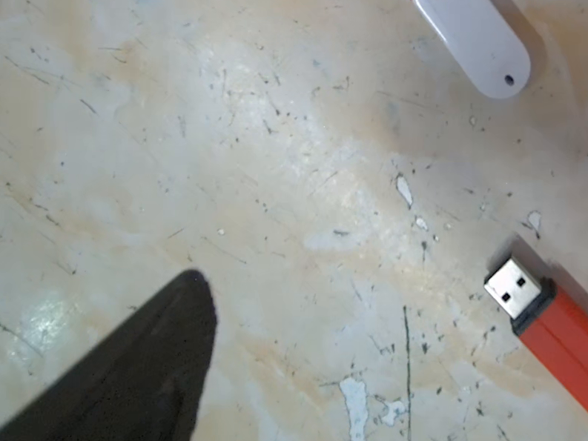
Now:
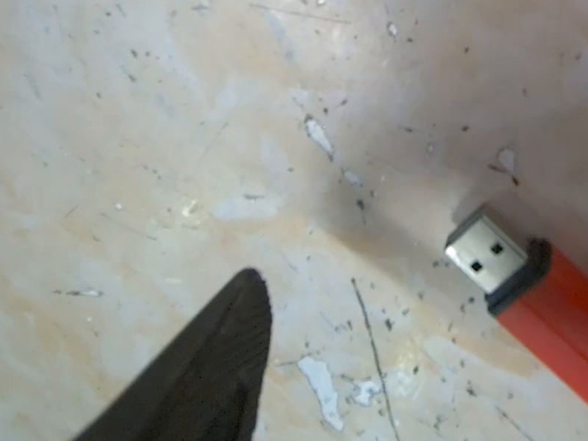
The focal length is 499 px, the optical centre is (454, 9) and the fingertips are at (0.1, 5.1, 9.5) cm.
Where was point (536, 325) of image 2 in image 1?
[545, 341]
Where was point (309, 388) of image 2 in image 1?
[344, 408]
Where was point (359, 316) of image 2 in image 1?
[402, 340]
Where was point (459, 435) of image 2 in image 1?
out of view
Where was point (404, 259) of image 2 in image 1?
[447, 292]
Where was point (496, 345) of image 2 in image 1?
[505, 369]
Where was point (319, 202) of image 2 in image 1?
[392, 241]
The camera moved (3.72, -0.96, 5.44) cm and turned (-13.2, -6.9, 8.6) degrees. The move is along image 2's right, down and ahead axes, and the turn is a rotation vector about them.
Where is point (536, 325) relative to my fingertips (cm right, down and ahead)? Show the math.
Same point in image 1: (545, 341)
Lens distortion: small
With the camera's turn undone = (545, 341) rotated by (13.2, 6.9, -8.6) degrees = (632, 183)
Shift in y = 183 - 325 = -142 px
Pixels from centre = 183 - 9 = 174 px
Depth = (focal length * move down - pixels from centre * move ahead) / shift = (499 * (-0.96) - 174 * 5.44) / (-142) = (-479.04 - 946.56) / (-142) = -1425.6 / (-142) = 10.0 cm
Right of the camera: about 1.7 cm
Down from the camera: about 5.9 cm
From the fingertips = (right, down, depth) - fingertips = (1.7, 5.9, 10.0) - (0.1, 5.1, 9.5) = (1.6, 0.8, 0.5) cm
Between the fingers? maybe
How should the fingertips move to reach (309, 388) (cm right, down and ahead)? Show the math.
Same point in image 1: (344, 408)
Lens distortion: small
With the camera's turn undone = (344, 408) rotated by (13.2, 6.9, -8.6) degrees = (460, 249)
Shift in x = 460 - 309 = 151 px
Pixels from centre = 460 - 454 = 6 px
Depth = (focal length * move right - pixels from centre * move ahead) / shift = (499 * 3.72 - 6 * 5.44) / 151 = (1856.28 - 32.64) / 151 = 1823.64 / 151 = 12.1 cm
Right of the camera: about -3.5 cm
Down from the camera: about 8.6 cm
From the fingertips = (right, down, depth) - fingertips = (-3.5, 8.6, 12.1) - (0.1, 5.1, 9.5) = (-3.6, 3.5, 2.6) cm
Between the fingers? no
